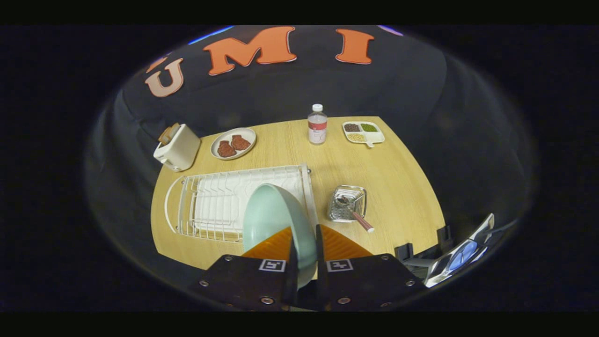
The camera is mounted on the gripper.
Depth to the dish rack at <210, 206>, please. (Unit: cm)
41.3cm.
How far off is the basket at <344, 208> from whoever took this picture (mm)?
375mm.
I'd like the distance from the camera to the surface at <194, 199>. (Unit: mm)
425mm.
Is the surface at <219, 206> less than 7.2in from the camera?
Nope.
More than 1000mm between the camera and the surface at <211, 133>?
Nope.
